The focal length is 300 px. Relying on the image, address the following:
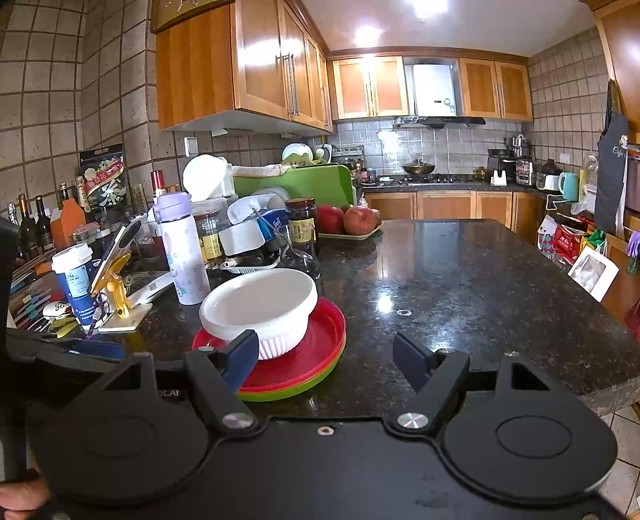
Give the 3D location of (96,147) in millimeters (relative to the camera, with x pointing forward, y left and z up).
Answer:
(932, 999, 506)

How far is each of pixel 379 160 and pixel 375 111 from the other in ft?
2.031

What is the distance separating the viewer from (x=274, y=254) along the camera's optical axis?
615 mm

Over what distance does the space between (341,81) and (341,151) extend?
31.15 inches

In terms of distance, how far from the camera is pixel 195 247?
0.488 m

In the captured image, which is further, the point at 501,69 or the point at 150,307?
the point at 501,69

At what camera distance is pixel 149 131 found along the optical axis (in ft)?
2.881

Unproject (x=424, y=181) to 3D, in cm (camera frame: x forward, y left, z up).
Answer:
(281.6, -97.4, 82.7)

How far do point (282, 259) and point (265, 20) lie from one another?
1189mm

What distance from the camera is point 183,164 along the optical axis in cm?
110.8

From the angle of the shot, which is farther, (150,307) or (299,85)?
(299,85)

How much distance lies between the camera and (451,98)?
8.284 ft

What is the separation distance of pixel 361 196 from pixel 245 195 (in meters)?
1.694

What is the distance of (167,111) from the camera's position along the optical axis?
894mm

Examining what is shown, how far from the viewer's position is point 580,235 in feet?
5.167

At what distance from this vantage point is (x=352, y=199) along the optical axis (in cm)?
92.4

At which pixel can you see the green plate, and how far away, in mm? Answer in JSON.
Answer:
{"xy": [288, 394], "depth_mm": 274}
